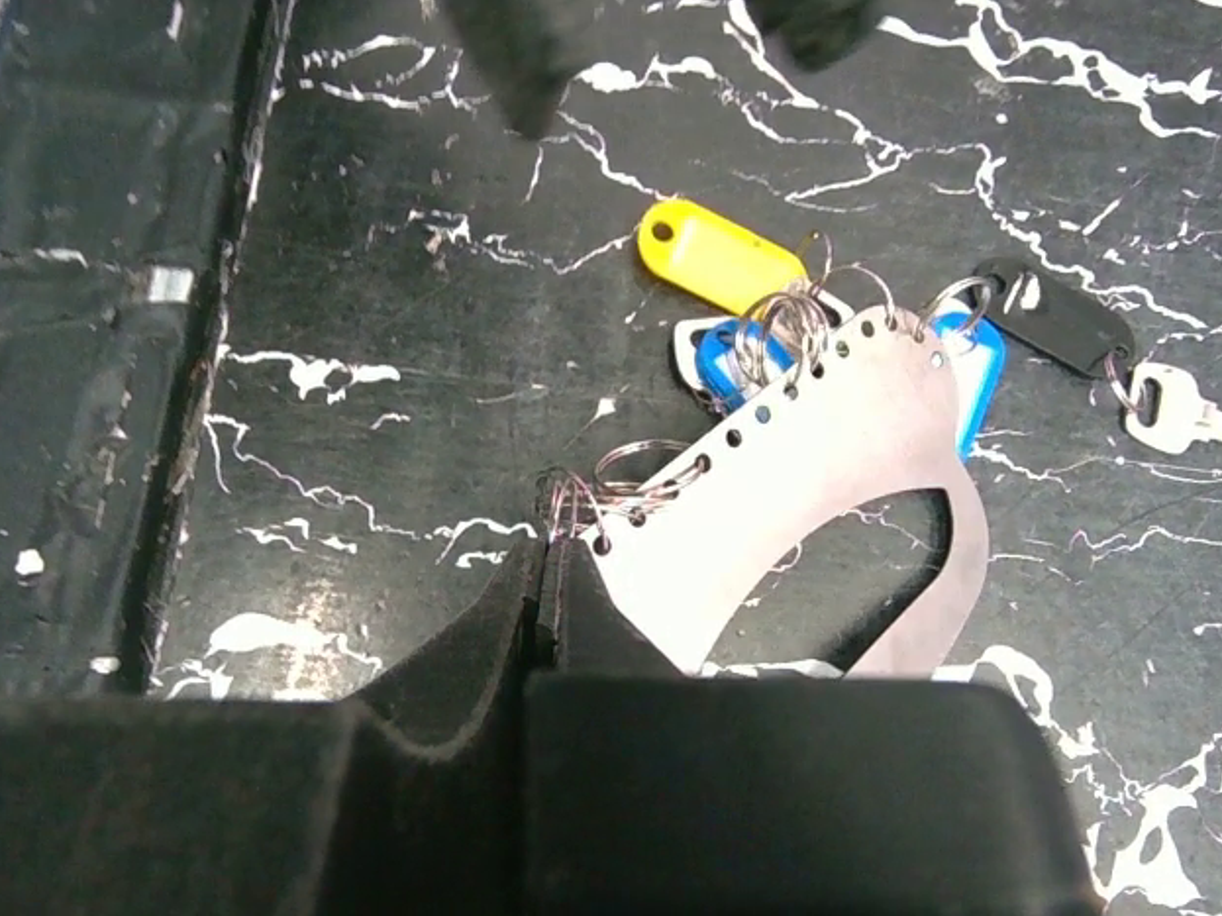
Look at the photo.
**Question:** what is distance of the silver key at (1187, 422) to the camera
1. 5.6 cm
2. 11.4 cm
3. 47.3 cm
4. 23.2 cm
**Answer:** 4.

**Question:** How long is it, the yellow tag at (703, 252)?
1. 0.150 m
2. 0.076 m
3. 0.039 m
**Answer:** 3.

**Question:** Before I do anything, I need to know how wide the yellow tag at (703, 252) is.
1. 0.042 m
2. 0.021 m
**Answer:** 2.

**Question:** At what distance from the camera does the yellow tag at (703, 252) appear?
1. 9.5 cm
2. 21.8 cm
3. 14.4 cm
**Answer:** 2.

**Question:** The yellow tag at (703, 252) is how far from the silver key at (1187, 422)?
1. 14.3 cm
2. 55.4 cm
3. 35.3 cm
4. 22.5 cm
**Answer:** 1.

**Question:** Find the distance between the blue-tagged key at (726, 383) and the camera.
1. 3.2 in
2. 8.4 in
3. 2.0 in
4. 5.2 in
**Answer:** 2.

